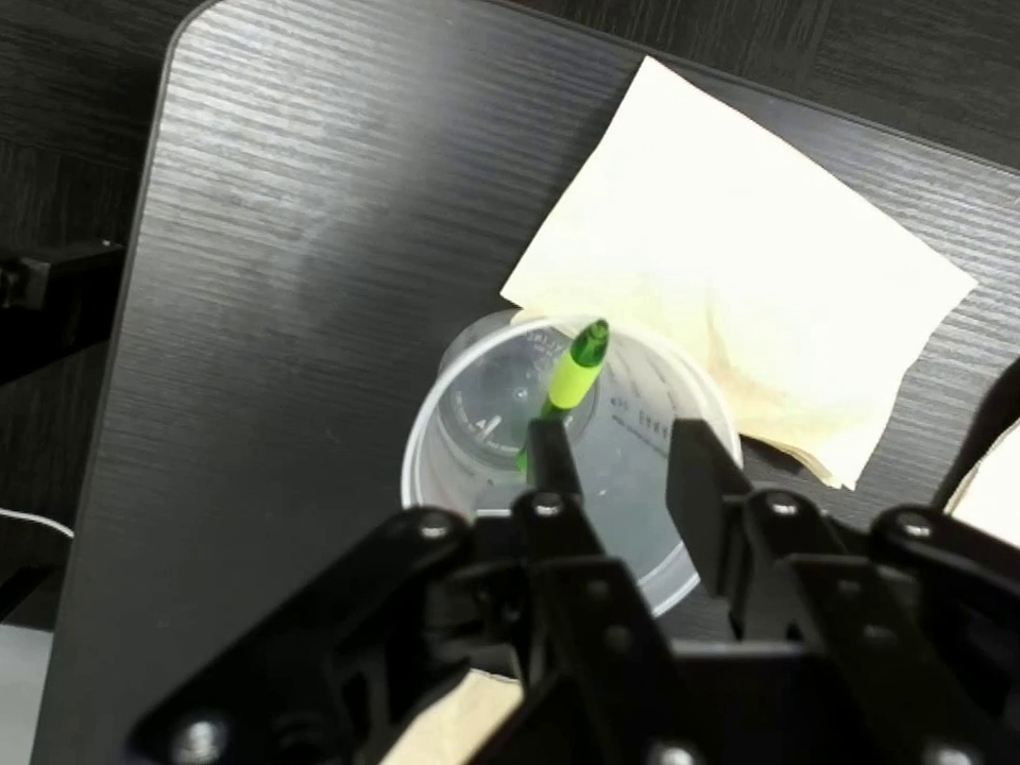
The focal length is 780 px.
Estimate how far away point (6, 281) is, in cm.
32.8
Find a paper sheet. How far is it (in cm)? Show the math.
Location: (708, 242)
Opposite edges: (576, 176), (904, 373)
Size in pixels = √((904 − 576)² + (373 − 176)²) = 383 px
Physical size ≈ 16.0 cm
Depth = focal length × physical size / size in pixels = 780 × 16.0 / 383 = 32.6 cm
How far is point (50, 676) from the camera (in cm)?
32.4
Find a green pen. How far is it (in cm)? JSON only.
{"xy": [580, 362], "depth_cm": 20.2}
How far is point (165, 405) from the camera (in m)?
0.305
